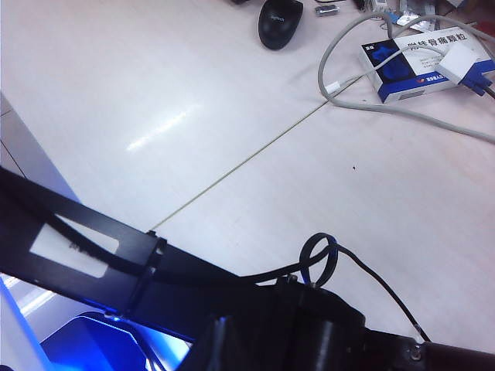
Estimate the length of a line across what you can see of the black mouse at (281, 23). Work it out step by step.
Physical size ≈ 5.8 cm
Edges: (260, 16), (296, 28)
Size in pixels = sqrt((296 - 260)^2 + (28 - 16)^2) = 38 px
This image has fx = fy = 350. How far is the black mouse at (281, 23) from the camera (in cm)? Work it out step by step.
Depth = focal length * physical size / size in pixels = 350 * 5.8 / 38 = 53.4 cm
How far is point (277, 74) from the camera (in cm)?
52.9
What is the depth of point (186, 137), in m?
0.47
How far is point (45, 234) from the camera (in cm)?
14.3
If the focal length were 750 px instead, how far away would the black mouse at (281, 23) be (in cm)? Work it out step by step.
Depth = focal length * physical size / size in pixels = 750 * 5.8 / 38 = 114.5 cm
